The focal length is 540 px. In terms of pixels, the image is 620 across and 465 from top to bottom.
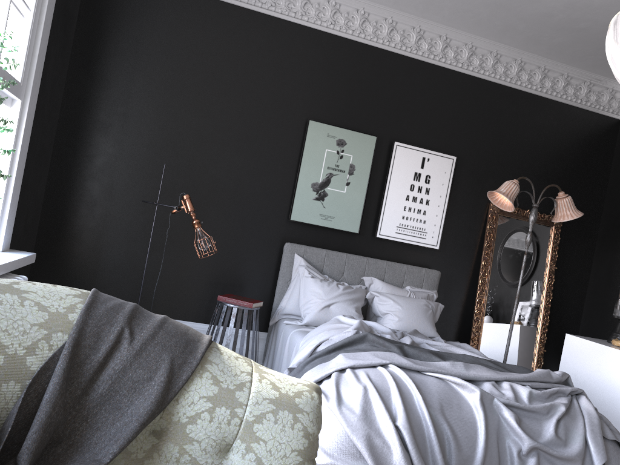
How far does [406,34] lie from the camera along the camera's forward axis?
18.9 ft

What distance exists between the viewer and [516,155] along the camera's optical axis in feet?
20.5

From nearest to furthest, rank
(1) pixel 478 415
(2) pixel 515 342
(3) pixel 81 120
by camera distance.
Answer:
1. (1) pixel 478 415
2. (3) pixel 81 120
3. (2) pixel 515 342

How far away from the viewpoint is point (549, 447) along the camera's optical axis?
3204mm

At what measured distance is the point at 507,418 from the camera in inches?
126

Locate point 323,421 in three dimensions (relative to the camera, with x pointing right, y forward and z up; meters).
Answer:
(0.08, 3.02, -1.00)

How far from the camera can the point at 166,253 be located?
17.4ft

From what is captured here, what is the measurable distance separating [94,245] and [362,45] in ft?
11.2

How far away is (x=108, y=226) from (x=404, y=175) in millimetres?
3093

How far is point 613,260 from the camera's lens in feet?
20.7

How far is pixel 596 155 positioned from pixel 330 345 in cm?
459

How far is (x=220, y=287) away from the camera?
5.47 metres

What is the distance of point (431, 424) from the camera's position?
2985mm

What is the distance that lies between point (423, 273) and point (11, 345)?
504 cm

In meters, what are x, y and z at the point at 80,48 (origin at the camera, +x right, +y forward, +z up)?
(-2.14, 5.01, 1.82)

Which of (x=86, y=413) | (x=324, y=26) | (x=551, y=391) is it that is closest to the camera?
(x=86, y=413)

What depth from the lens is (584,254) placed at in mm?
6554

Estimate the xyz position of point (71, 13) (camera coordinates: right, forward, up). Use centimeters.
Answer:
(-211, 475, 204)

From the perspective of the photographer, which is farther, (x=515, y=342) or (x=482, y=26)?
(x=515, y=342)

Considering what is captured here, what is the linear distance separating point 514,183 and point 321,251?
2.07 m

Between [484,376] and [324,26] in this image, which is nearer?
[484,376]

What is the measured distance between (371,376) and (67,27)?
395 centimetres

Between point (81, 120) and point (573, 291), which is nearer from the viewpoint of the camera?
point (81, 120)
